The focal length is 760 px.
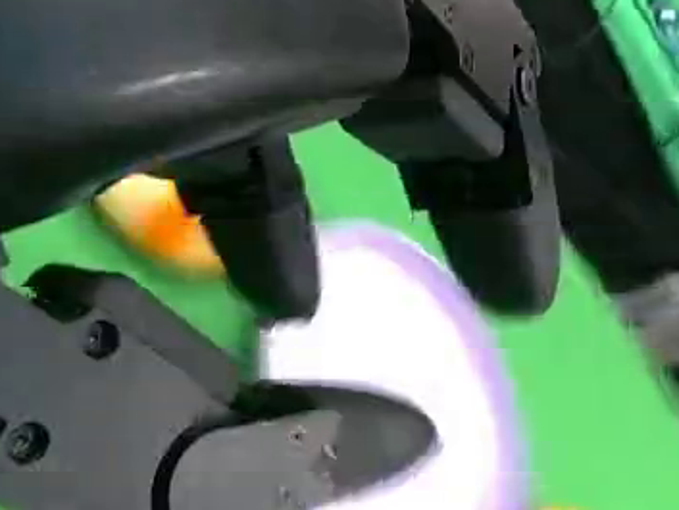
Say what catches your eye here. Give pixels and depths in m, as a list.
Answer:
- plate (452, 405): 0.439 m

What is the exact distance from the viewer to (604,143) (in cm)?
99.3

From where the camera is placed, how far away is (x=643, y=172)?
0.995 metres

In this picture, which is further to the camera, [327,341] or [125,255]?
[327,341]

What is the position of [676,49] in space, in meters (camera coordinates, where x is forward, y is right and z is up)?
(0.976, 0.447, 0.276)

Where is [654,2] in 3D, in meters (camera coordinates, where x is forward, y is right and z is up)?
(0.981, 0.419, 0.338)

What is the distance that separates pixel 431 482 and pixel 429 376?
0.064 m

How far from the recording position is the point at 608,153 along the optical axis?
0.998 metres

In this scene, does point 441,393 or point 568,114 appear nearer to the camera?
point 441,393

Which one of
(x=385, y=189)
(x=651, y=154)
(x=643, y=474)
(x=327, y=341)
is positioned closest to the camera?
(x=327, y=341)

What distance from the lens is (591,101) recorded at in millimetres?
963

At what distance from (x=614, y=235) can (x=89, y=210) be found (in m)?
0.898

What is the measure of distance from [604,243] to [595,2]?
360mm

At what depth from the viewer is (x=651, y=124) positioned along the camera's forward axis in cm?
95.3

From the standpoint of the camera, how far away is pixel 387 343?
1.373 feet

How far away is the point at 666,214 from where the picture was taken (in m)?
1.016

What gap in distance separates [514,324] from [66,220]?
1.134 ft

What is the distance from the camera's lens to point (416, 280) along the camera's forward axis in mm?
454
